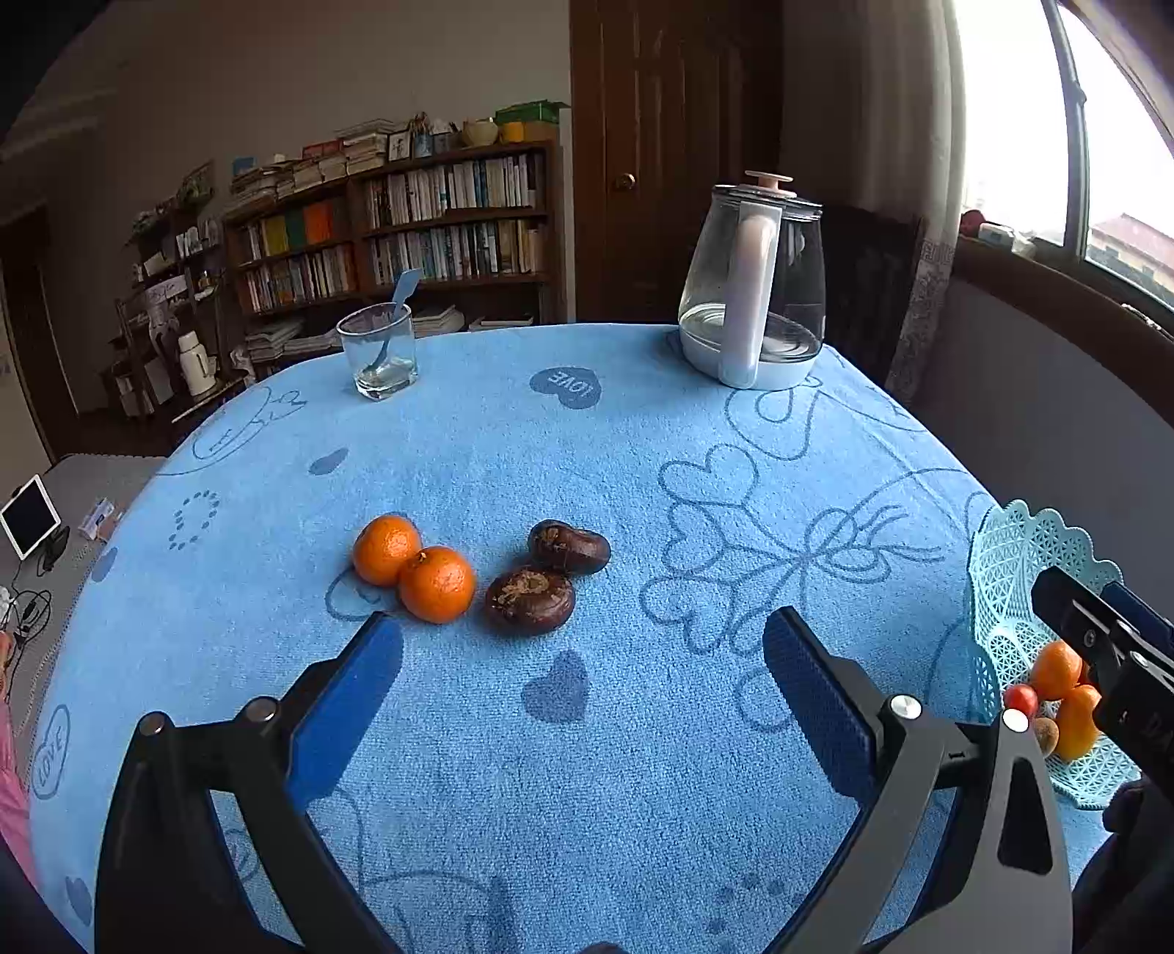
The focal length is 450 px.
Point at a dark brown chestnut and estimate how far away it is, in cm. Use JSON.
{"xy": [556, 544], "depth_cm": 21.9}
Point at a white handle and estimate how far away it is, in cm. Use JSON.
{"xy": [756, 240], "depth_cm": 28.3}
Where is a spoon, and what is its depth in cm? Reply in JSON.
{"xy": [409, 279], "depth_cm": 32.6}
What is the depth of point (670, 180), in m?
1.458
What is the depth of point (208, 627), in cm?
19.1
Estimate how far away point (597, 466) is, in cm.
30.8
